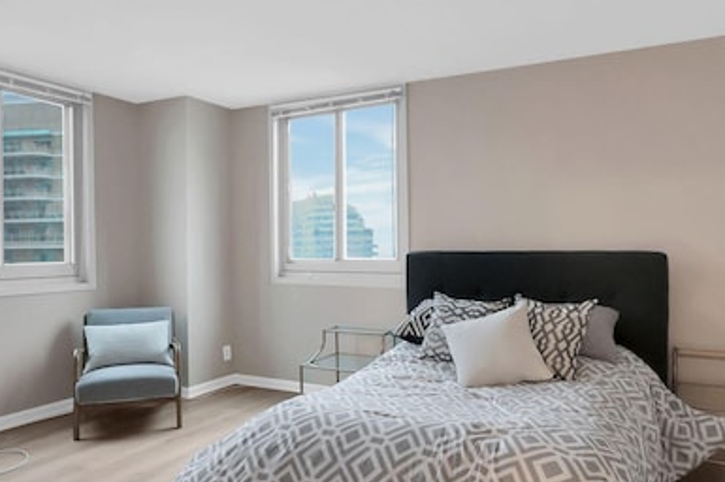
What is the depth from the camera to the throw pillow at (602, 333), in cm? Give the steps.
Opposite edges: (599, 305), (599, 360)
True span parallel to the image plane ≈ 30.2 cm
Span in pixels = 360 − 305 = 55 px
Focal length ≈ 620 px
Distance from the camera = focal length × true span / span in pixels = 620 × 30.2 / 55 = 340.4 cm
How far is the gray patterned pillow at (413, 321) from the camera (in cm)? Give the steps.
Opposite edges: (431, 298), (412, 343)
True span parallel to the image plane ≈ 31.2 cm
Span in pixels = √((431 − 412)² + (343 − 298)²) = 49 px
Distance from the camera = focal length × true span / span in pixels = 620 × 31.2 / 49 = 394.8 cm
